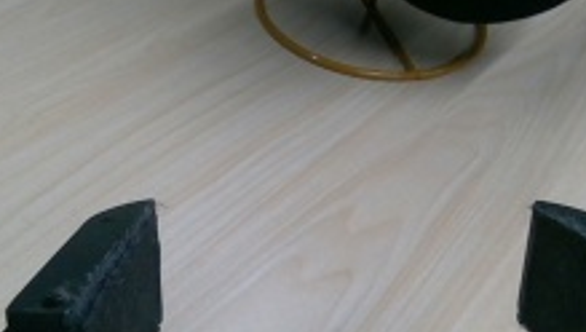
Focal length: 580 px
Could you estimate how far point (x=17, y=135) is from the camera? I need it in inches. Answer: Depth: 11.6 in.
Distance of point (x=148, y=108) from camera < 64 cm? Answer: yes
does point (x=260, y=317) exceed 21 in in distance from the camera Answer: no
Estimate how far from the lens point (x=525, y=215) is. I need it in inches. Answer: 11.6 in or so.
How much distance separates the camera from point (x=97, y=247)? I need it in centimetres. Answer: About 8.1 cm.
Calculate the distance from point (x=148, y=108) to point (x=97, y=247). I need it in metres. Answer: Around 0.248 m.
